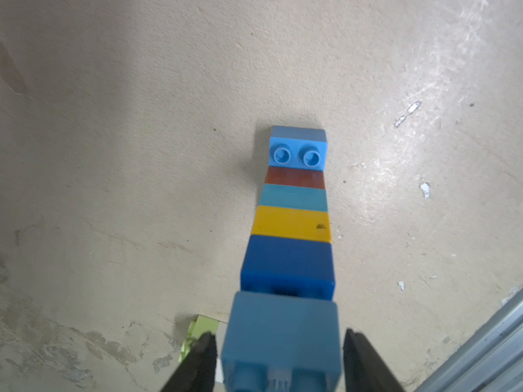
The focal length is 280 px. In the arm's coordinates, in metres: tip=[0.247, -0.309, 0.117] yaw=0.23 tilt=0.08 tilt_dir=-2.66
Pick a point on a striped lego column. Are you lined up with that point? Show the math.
Striped lego column: at (289, 225)
Spot straight below the gripper: (285, 346)
Offset right in the picture ~ 0.000 m
Offset up in the picture ~ 0.027 m
Picture right, in the arm's axes = (cos(yaw), sin(yaw)) = (cos(0.23), sin(0.23)) = (0.974, 0.228)
Picture up, in the arm's axes = (-sin(yaw), cos(yaw)) = (-0.228, 0.974)
Move = offset right * picture right + offset up * picture up = 0.000 * (0.974, 0.228) + 0.027 * (-0.228, 0.974) = (-0.006, 0.026) m
Goal = tip + move = (0.247, -0.309) + (-0.006, 0.026) = (0.241, -0.283) m
Length of the move = sqrt((-0.006)**2 + 0.026**2) = 0.027 m
Lined up (within 0.02 m)? 0.027 >= 0.02, so no
